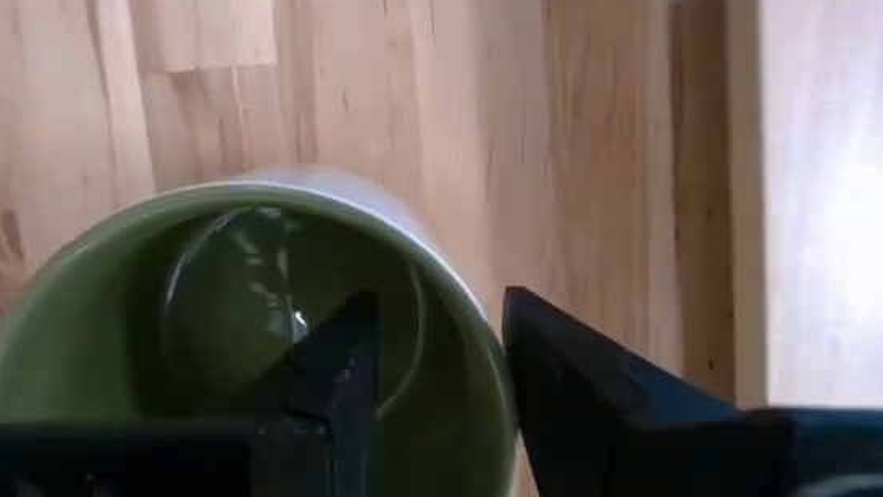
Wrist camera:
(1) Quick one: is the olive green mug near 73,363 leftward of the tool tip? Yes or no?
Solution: Yes
